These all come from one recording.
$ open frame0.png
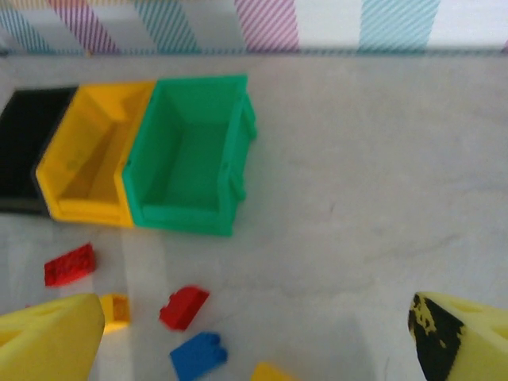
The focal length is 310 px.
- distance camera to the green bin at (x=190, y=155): 425 millimeters
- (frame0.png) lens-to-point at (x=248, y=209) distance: 373 millimeters
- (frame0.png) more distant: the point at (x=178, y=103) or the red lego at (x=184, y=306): The point at (x=178, y=103)
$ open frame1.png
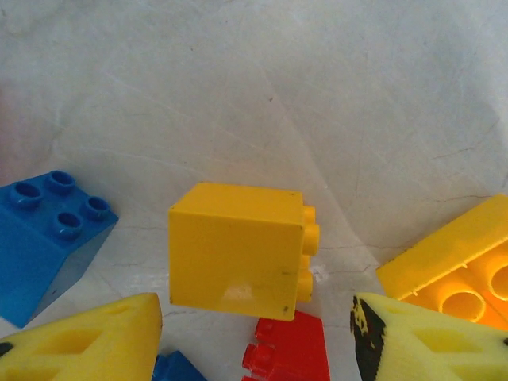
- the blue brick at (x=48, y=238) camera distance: 95 millimeters
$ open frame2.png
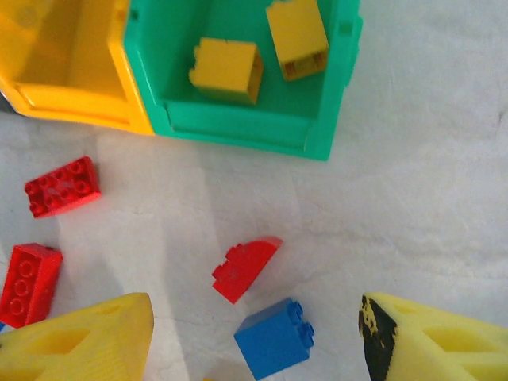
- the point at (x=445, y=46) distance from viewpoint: 206 millimeters
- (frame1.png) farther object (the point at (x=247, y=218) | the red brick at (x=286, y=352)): The red brick at (x=286, y=352)
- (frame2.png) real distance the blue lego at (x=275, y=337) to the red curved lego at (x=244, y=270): 46 millimeters
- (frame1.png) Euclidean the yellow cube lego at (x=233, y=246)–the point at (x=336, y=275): 54 millimeters
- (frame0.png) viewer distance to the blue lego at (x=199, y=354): 285 millimeters
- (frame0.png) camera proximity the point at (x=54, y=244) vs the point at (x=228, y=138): The point at (x=228, y=138)
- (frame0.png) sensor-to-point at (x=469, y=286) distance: 285 millimeters
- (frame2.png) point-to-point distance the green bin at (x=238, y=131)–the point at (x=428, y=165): 128 millimeters
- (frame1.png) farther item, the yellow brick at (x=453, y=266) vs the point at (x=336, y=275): The point at (x=336, y=275)
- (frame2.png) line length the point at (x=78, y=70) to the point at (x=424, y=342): 306 millimeters
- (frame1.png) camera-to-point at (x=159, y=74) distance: 107 millimeters
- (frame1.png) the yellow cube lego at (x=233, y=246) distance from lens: 87 millimeters
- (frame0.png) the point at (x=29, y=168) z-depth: 475 millimeters
